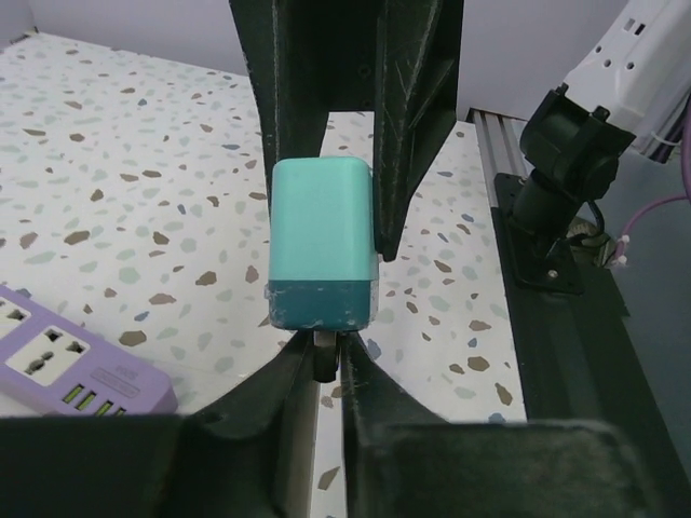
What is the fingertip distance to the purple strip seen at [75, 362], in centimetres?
From the fingertips, the distance to the purple strip seen at [75, 362] comes to 20.7 cm.

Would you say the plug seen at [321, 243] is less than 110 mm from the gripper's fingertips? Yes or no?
Yes.

